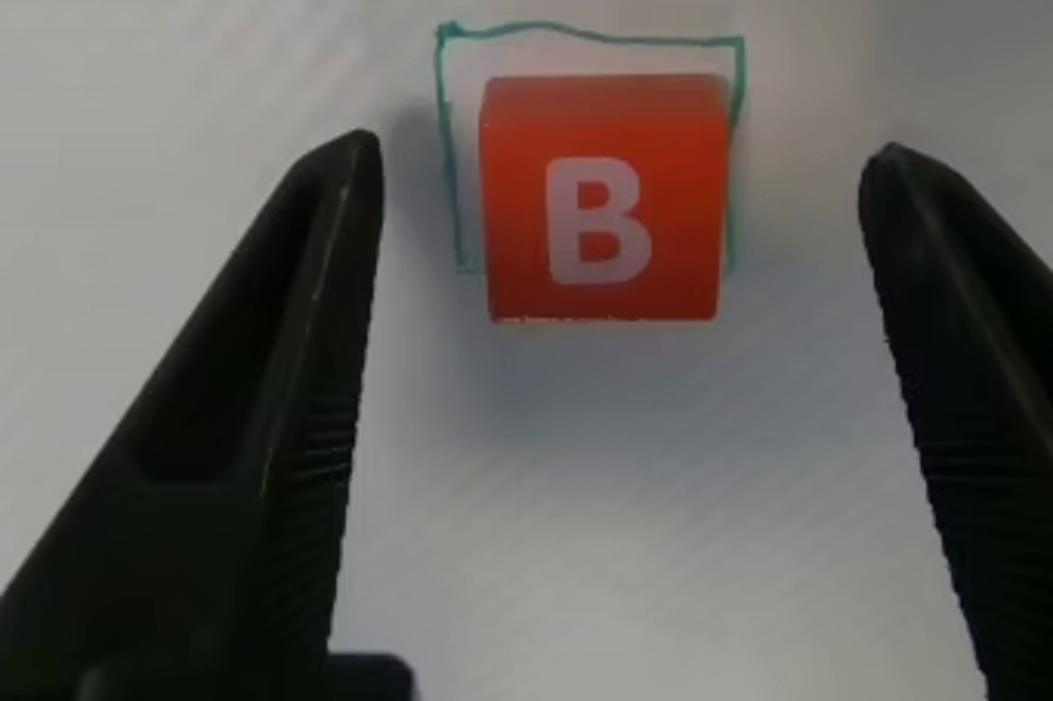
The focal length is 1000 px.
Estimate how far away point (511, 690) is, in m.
0.19
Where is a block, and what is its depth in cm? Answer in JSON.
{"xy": [603, 146], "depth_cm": 12.0}
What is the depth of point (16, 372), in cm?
15.5
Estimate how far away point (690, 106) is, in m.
0.12
